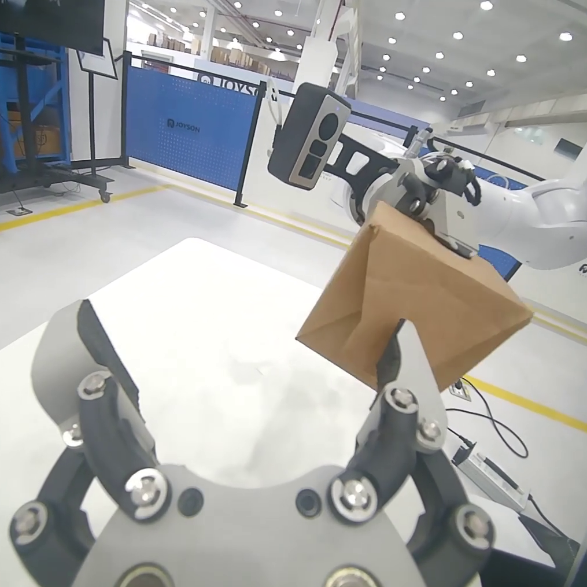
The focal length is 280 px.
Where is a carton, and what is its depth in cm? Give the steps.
Location: (420, 299)
Edge pixels: (336, 269), (484, 358)
Size in the image = √((484 − 336)² + (358 − 269)²) = 173 px
True size ≈ 7.9 cm
Distance from the camera = focal length × true size / size in the image = 280 × 7.9 / 173 = 12.8 cm
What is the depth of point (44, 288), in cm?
129.6
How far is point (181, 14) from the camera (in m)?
4.036
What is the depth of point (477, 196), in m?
0.246
